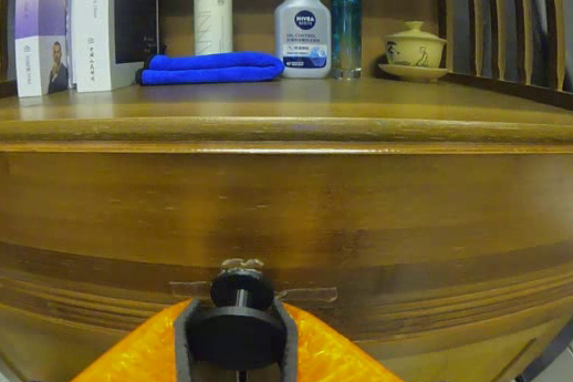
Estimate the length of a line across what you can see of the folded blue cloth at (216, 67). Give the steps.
Real size ≈ 13.2 cm
Edges: (142, 71), (283, 65)
Size in pixels = √((283 - 142)² + (71 - 65)²) = 141 px
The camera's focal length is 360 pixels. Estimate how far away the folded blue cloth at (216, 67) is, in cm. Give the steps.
Depth = focal length · real size / size in pixels = 360 · 13.2 / 141 = 33.7 cm
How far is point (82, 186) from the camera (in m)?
0.157
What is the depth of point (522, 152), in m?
0.140
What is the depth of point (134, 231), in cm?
16.2
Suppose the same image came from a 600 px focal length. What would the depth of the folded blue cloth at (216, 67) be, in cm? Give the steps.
Depth = focal length · real size / size in pixels = 600 · 13.2 / 141 = 56.2 cm
